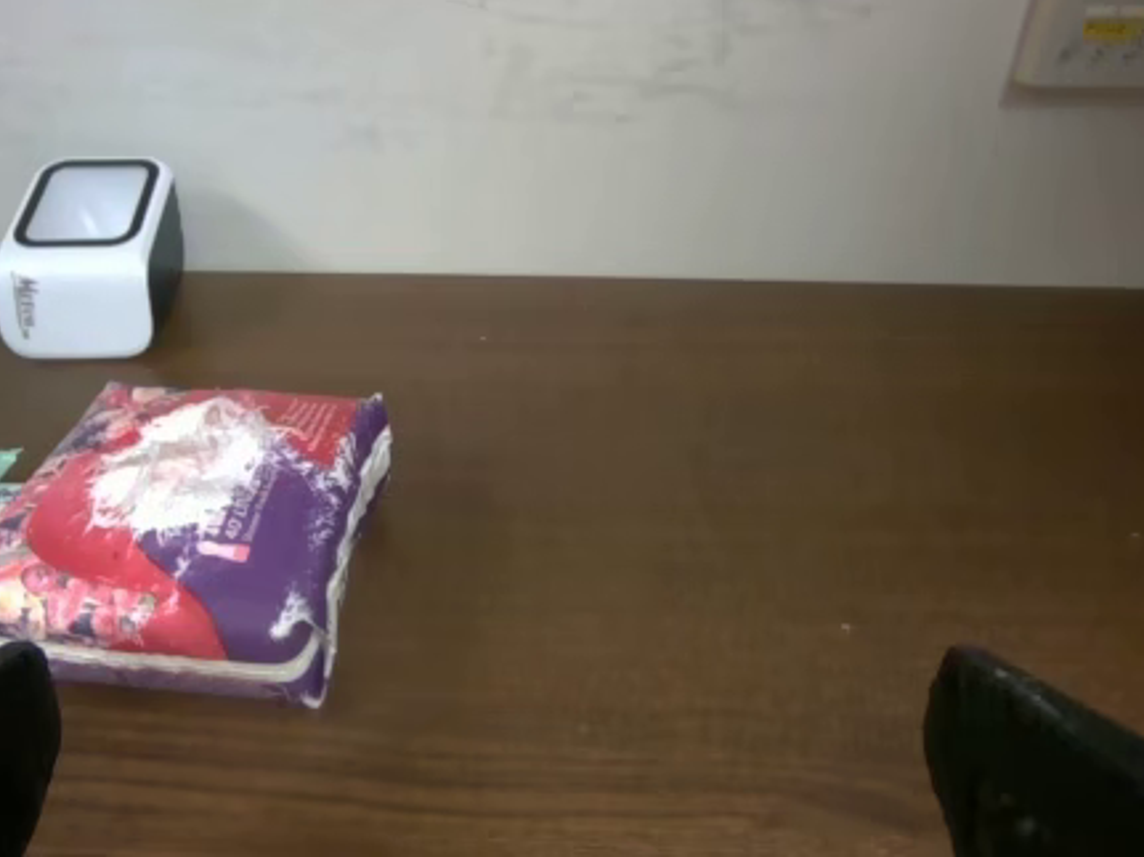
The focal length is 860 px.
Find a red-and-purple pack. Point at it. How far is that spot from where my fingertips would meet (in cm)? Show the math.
Where the fingertips would meet: at (478, 692), depth ~ 9.5 cm
Red-and-purple pack: at (155, 563), depth ~ 27.4 cm
Ahead = object depth - fingertip depth = 27.4 - 9.5 = 17.9 cm
Right of the fingertips ~ -10.4 cm
Down from the fingertips ~ 2.5 cm
Distance = sqrt(ahead**2 + right**2 + down**2) = sqrt(17.9**2 + (-10.4)**2 + 2.5**2) = 20.9 cm
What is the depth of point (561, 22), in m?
0.535
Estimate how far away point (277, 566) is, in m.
0.280
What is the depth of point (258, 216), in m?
0.610
